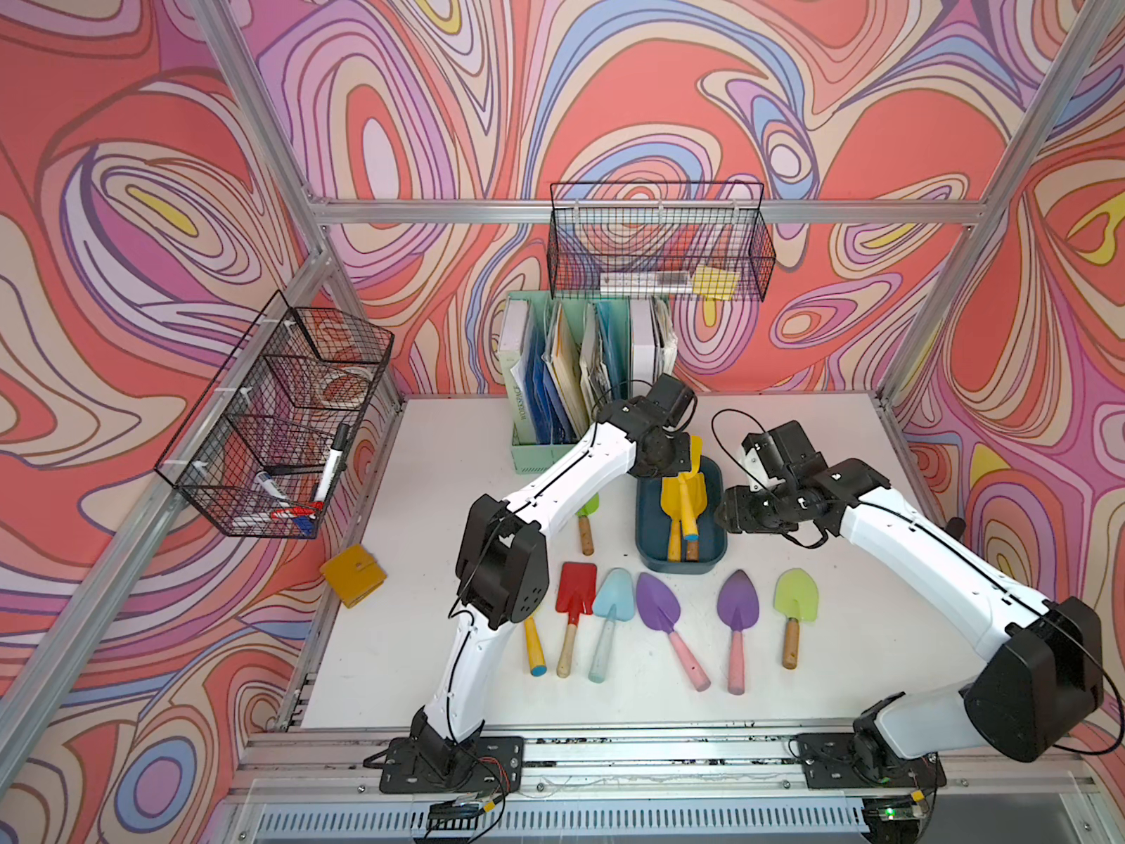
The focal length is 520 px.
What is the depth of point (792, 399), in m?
1.24
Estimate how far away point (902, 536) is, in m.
0.52
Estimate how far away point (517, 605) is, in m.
0.55
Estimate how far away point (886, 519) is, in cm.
52.8
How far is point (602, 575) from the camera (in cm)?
93.4
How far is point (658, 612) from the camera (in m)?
0.89
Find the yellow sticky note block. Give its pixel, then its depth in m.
(356, 574), 0.941 m
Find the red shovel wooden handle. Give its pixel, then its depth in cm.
(576, 585), 92.0 cm
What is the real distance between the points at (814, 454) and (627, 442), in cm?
23.3
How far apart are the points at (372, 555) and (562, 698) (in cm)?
44.9
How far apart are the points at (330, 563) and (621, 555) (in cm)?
53.3
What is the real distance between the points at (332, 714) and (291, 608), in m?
0.20
